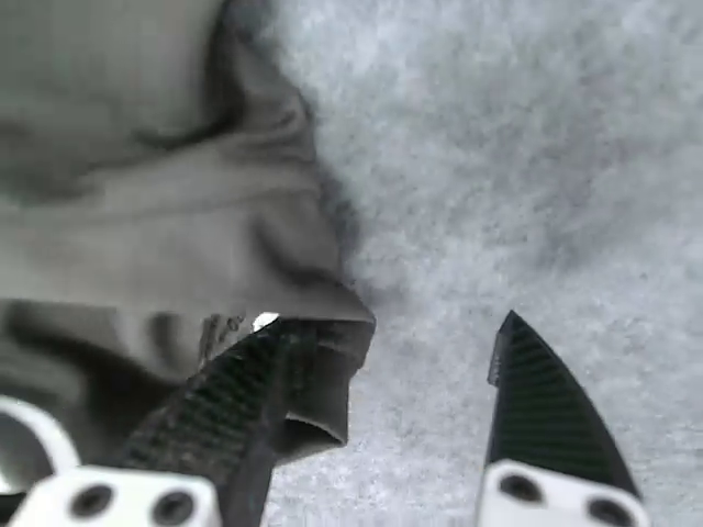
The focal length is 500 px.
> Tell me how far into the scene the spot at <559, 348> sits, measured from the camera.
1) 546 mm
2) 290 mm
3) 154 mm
3) 154 mm
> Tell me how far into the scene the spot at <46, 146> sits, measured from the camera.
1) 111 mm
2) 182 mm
1) 111 mm
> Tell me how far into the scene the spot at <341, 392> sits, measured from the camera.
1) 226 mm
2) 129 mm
2) 129 mm
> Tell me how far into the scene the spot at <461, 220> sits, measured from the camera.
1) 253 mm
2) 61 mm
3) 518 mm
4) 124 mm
4) 124 mm
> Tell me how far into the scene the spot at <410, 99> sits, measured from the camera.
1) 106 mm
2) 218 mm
1) 106 mm
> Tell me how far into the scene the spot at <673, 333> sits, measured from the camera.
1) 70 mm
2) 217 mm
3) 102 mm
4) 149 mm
4) 149 mm
